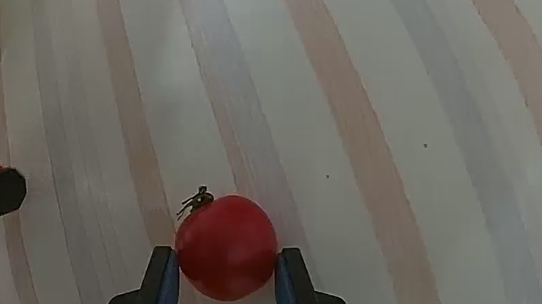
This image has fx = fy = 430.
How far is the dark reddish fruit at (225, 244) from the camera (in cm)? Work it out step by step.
True size ≈ 3.1 cm
Endpoints: (212, 298), (238, 195)
Apparent size = sqrt((238 - 212)^2 + (298 - 195)^2) = 106 px
Depth = focal length * true size / apparent size = 430 * 3.1 / 106 = 12.6 cm
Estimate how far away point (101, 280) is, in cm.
16.1
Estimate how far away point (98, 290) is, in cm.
16.1
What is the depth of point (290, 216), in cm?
13.8
